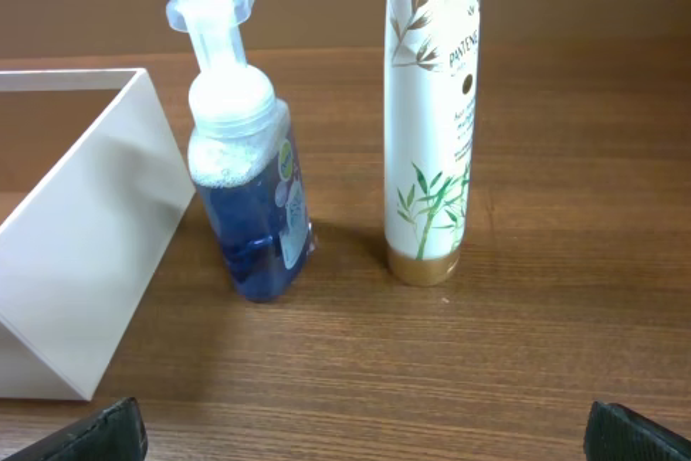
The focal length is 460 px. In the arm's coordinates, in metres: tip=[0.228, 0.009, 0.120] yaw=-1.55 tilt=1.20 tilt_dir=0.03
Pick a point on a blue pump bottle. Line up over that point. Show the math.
Blue pump bottle: at (250, 185)
Spot straight below the gripper: below the image
Offset right in the image ~ -0.067 m
Offset up in the image ~ 0.146 m
Image right, in the arm's axes = (cos(yaw), sin(yaw)) = (cos(-1.55), sin(-1.55)) = (0.021, -1.000)
Image up, in the arm's axes = (-sin(yaw), cos(yaw)) = (1.000, 0.021)
Move = offset right * image right + offset up * image up = -0.067 * (0.021, -1.000) + 0.146 * (1.000, 0.021) = (0.145, 0.070) m
Goal = tip + move = (0.228, 0.009) + (0.145, 0.070) = (0.373, 0.079) m
Distance to move = sqrt(0.145**2 + 0.070**2) = 0.161 m
Lined up to begin with (within 0.02 m)? 0.161 >= 0.02, so no
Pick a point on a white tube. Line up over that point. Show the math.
White tube: at (430, 142)
Spot straight below the gripper: below the image
Offset right in the image ~ 0.023 m
Offset up in the image ~ 0.151 m
Image right, in the arm's axes = (cos(yaw), sin(yaw)) = (cos(-1.55), sin(-1.55)) = (0.021, -1.000)
Image up, in the arm's axes = (-sin(yaw), cos(yaw)) = (1.000, 0.021)
Move = offset right * image right + offset up * image up = 0.023 * (0.021, -1.000) + 0.151 * (1.000, 0.021) = (0.151, -0.020) m
Goal = tip + move = (0.228, 0.009) + (0.151, -0.020) = (0.379, -0.011) m
Distance to move = sqrt(0.151**2 + (-0.020)**2) = 0.152 m
Lined up to begin with (within 0.02 m)? 0.152 >= 0.02, so no
